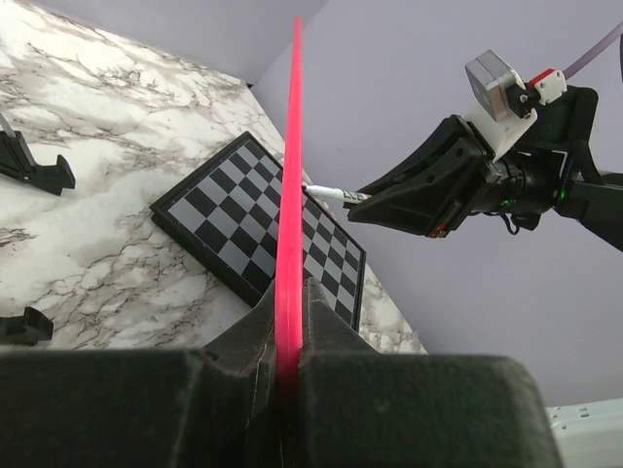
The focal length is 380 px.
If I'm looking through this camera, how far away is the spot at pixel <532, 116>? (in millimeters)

In camera coordinates, the spot at pixel <532, 116> has a depth of 299 millimeters.

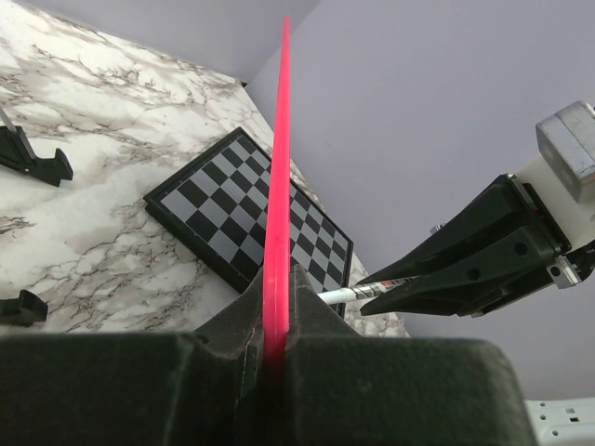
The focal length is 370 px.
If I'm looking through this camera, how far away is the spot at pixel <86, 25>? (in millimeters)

In camera coordinates, the spot at pixel <86, 25> has a depth of 534 millimeters.

